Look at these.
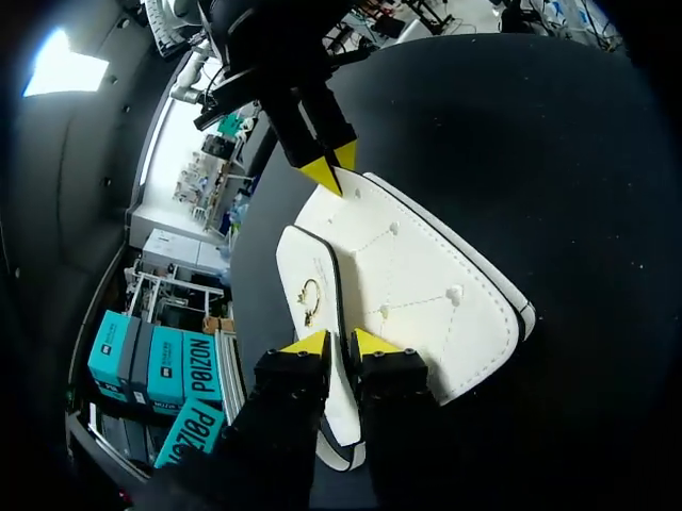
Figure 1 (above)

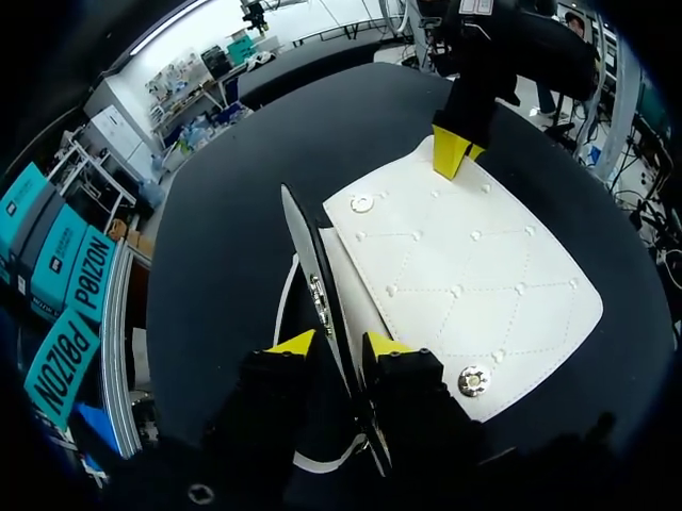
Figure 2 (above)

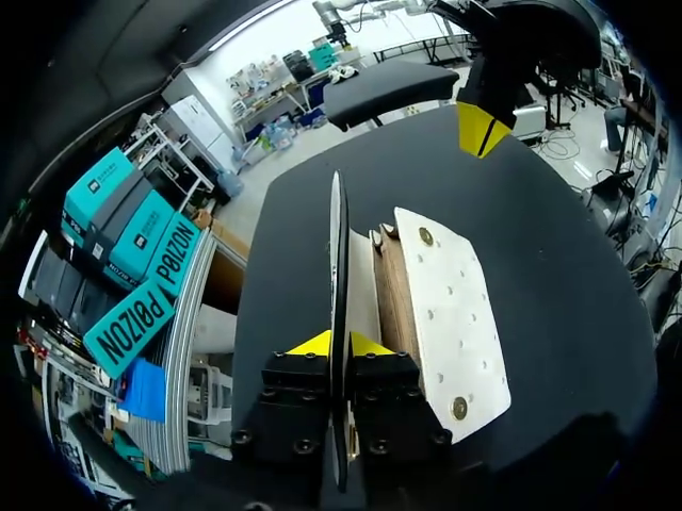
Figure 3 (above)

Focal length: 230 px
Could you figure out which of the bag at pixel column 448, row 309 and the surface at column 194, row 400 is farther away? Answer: the surface at column 194, row 400
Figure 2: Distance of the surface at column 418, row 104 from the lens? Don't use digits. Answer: two hundred ninety-eight millimetres
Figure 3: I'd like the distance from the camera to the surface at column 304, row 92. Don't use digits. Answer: three thousand four hundred twenty-one millimetres
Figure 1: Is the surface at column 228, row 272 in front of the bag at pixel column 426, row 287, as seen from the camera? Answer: no
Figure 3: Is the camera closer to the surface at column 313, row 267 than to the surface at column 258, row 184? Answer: yes
